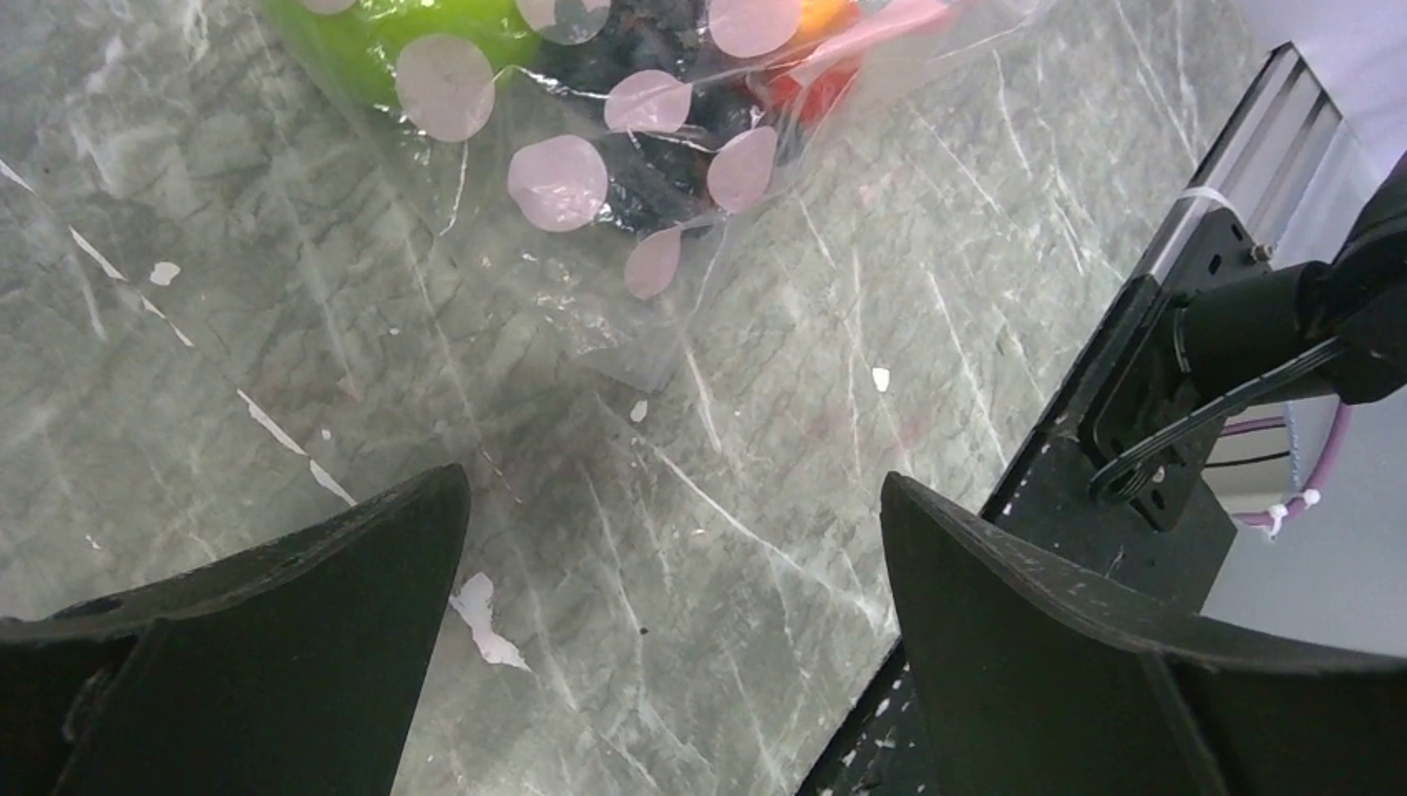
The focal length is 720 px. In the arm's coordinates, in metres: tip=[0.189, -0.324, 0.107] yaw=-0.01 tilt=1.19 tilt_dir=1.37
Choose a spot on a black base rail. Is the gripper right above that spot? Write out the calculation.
Black base rail: at (1062, 499)
Going straight down, the gripper lands at: (559, 522)
Gap right in the picture ≈ 0.229 m
Gap up in the picture ≈ 0.020 m
Picture right, in the arm's axes = (cos(yaw), sin(yaw)) = (cos(-0.01), sin(-0.01)) = (1.000, -0.010)
Picture up, in the arm's axes = (-sin(yaw), cos(yaw)) = (0.010, 1.000)
Move = gap right × picture right + gap up × picture up = 0.229 × (1.000, -0.010) + 0.020 × (0.010, 1.000) = (0.229, 0.018) m
New position = tip + move = (0.189, -0.324) + (0.229, 0.018) = (0.418, -0.306) m
Length of the move = √(0.229² + 0.018²) = 0.230 m
Lined up (within 0.02 m)? 0.230 ≥ 0.02, so no
